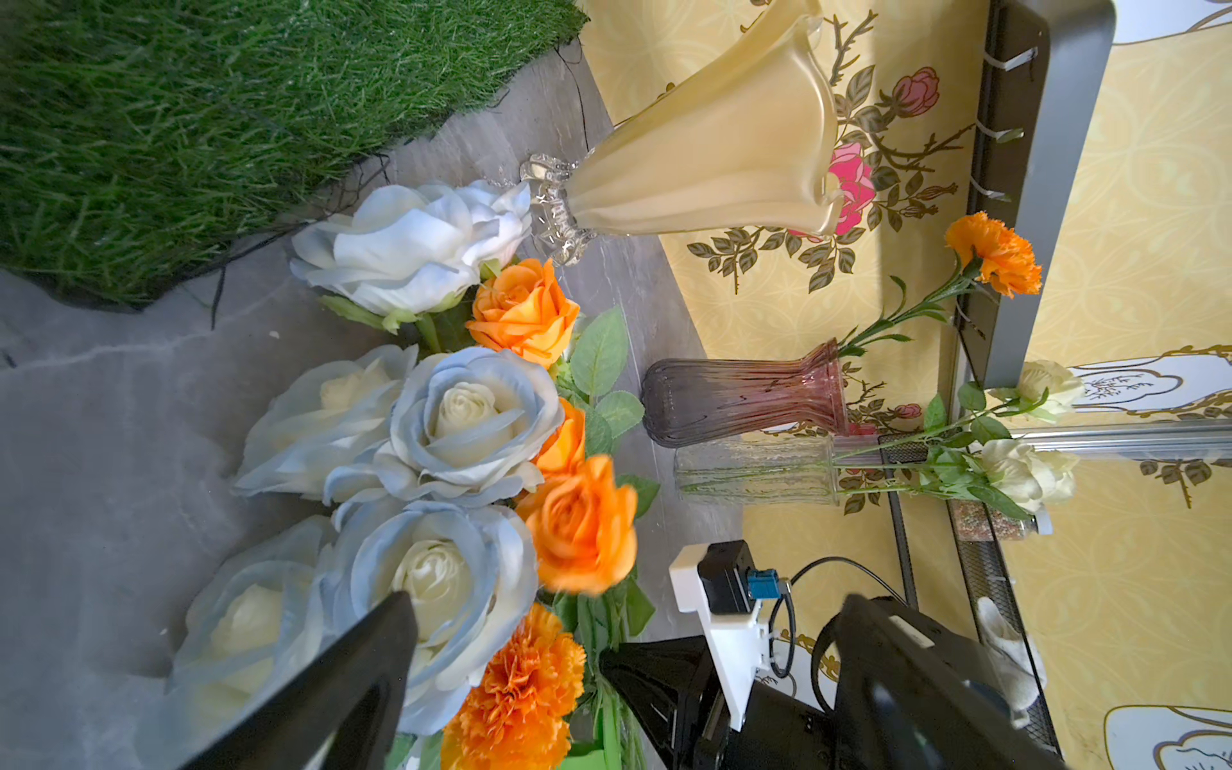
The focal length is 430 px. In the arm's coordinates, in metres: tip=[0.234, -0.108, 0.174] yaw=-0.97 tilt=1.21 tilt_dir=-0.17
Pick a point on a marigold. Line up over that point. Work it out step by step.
Marigold: pixel (1011, 271)
Where the gripper would land: (316, 573)
Gap right in the picture ≈ 0.319 m
Gap up in the picture ≈ 0.183 m
Picture right, in the arm's axes = (cos(yaw), sin(yaw)) = (cos(-0.97), sin(-0.97)) = (0.565, -0.825)
Picture up, in the arm's axes = (-sin(yaw), cos(yaw)) = (0.825, 0.565)
Move = gap right × picture right + gap up × picture up = 0.319 × (0.565, -0.825) + 0.183 × (0.825, 0.565) = (0.331, -0.160) m
Goal = tip + move = (0.234, -0.108) + (0.331, -0.160) = (0.565, -0.268) m
Distance to move = √(0.331² + (-0.160)²) = 0.368 m
Lined up to begin with (within 0.02 m)? 0.368 ≥ 0.02, so no
